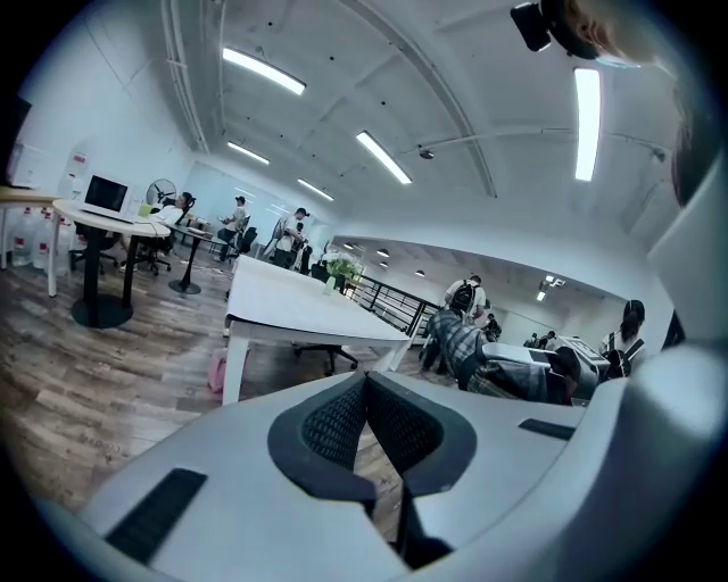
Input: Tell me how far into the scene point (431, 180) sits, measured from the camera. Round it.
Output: The camera is 3.45 metres from point (431, 180).
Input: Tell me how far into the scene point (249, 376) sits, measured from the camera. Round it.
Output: The camera is 1.03 metres from point (249, 376).
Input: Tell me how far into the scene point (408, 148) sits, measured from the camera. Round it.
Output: The camera is 2.76 metres from point (408, 148).
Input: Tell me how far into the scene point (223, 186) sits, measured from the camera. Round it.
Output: The camera is 3.80 metres from point (223, 186).
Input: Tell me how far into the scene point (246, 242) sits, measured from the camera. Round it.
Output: The camera is 4.48 metres from point (246, 242).
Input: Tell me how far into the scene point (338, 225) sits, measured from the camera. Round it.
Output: The camera is 6.20 metres from point (338, 225).
